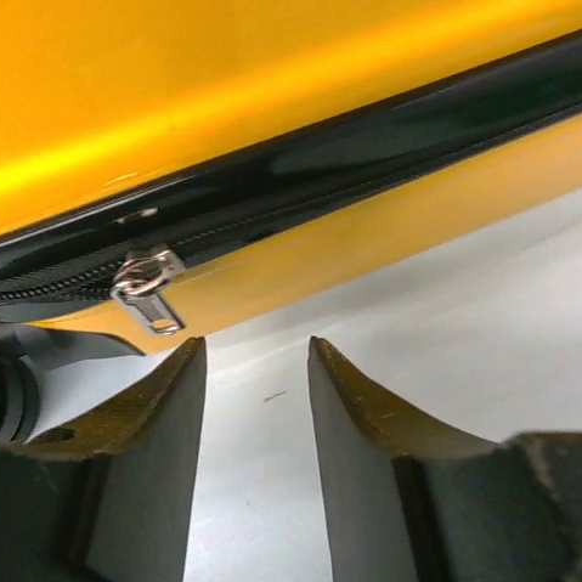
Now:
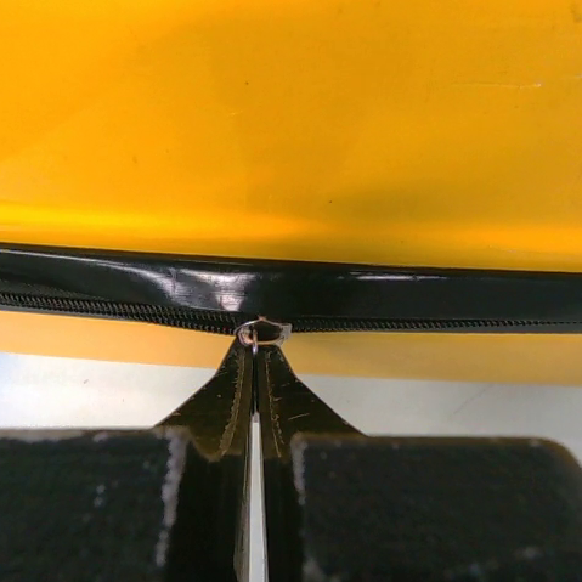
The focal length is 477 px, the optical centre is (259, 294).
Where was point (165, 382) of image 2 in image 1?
hidden
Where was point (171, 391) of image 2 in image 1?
hidden
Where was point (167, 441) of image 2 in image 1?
on the gripper
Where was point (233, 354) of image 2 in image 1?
on the gripper
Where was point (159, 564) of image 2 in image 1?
on the gripper
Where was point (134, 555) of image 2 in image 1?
on the gripper
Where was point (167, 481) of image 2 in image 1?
on the gripper
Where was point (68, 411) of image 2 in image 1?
hidden
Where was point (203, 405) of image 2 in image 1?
on the gripper
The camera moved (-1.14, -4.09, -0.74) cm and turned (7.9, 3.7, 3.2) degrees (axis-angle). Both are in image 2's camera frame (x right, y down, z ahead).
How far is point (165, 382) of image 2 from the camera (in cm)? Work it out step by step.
In image 1: hidden, so can't triangulate
Estimated depth ≈ 25.2 cm
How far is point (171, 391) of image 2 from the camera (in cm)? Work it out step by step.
In image 1: hidden, so can't triangulate
Estimated depth ≈ 24.8 cm
